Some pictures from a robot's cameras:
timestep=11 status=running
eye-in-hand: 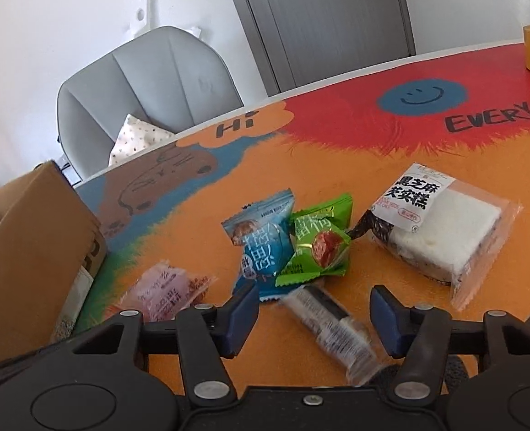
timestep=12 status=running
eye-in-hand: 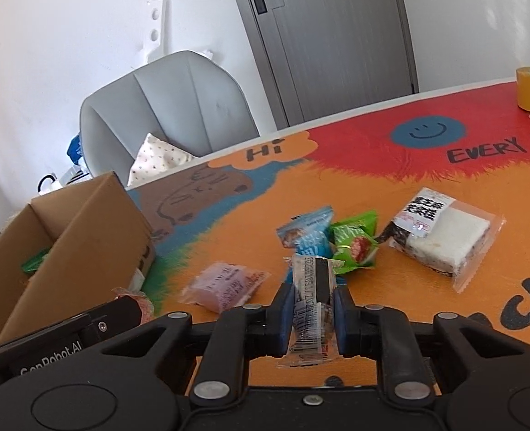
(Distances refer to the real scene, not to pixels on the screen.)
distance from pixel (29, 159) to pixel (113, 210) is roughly 2386mm
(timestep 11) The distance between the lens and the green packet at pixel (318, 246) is 173mm.
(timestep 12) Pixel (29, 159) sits 2020mm from the camera.
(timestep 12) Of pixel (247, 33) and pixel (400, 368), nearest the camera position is pixel (400, 368).
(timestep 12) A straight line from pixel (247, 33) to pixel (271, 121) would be 530mm long.
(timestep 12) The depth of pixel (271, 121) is 1921mm.
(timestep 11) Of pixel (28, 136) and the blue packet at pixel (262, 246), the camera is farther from pixel (28, 136).
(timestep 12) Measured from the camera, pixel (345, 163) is 370mm away.
